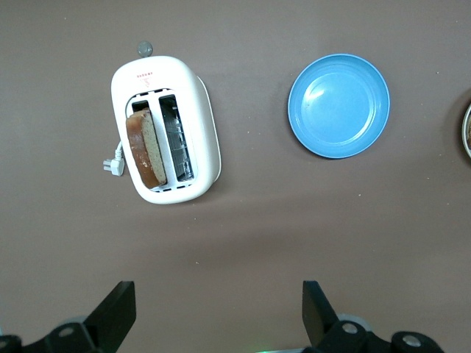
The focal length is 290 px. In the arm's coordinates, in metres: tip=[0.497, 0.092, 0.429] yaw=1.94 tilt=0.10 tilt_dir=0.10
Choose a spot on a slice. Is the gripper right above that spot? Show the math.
Slice: at (140, 124)
Going straight down, the gripper lands at: (238, 171)
Offset right in the image ≈ -0.118 m
Offset up in the image ≈ 0.096 m
Image right, in the arm's axes = (cos(yaw), sin(yaw)) = (cos(1.94), sin(1.94)) = (-0.361, 0.933)
Image up, in the arm's axes = (-sin(yaw), cos(yaw)) = (-0.933, -0.361)
Move = offset right * image right + offset up * image up = -0.118 * (-0.361, 0.933) + 0.096 * (-0.933, -0.361) = (-0.047, -0.145) m
Target = tip + move = (0.497, 0.092) + (-0.047, -0.145) = (0.450, -0.053) m
Length of the move = sqrt((-0.047)^2 + (-0.145)^2) = 0.152 m
Lined up (within 0.02 m)? 0.152 >= 0.02, so no
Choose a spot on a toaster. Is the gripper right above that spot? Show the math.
Toaster: at (159, 84)
Going straight down, the gripper lands at: (238, 171)
Offset right in the image ≈ -0.109 m
Offset up in the image ≈ 0.155 m
Image right, in the arm's axes = (cos(yaw), sin(yaw)) = (cos(1.94), sin(1.94)) = (-0.361, 0.933)
Image up, in the arm's axes = (-sin(yaw), cos(yaw)) = (-0.933, -0.361)
Move = offset right * image right + offset up * image up = -0.109 * (-0.361, 0.933) + 0.155 * (-0.933, -0.361) = (-0.105, -0.158) m
Target = tip + move = (0.497, 0.092) + (-0.105, -0.158) = (0.392, -0.066) m
Length of the move = sqrt((-0.105)^2 + (-0.158)^2) = 0.190 m
Lined up (within 0.02 m)? 0.190 >= 0.02, so no
